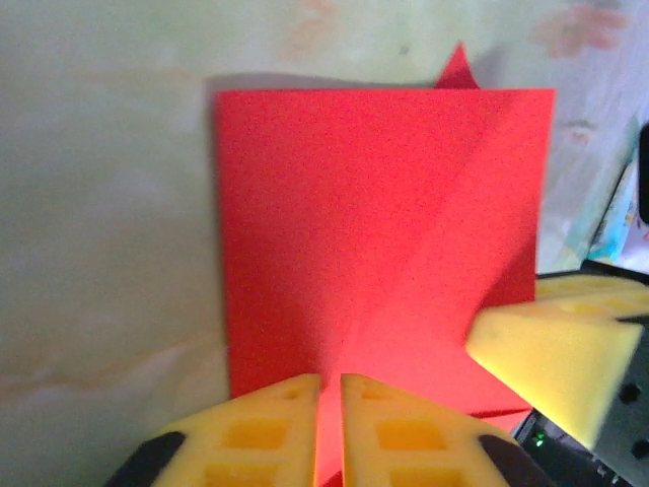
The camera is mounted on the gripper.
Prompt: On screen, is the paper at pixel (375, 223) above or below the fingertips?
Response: In the 2D image, the paper at pixel (375, 223) is above the fingertips.

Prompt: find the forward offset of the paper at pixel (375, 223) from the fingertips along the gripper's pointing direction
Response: About 10 millimeters, forward only.

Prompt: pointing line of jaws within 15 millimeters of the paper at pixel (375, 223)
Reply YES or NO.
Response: NO

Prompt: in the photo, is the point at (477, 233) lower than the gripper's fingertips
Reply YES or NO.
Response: NO.

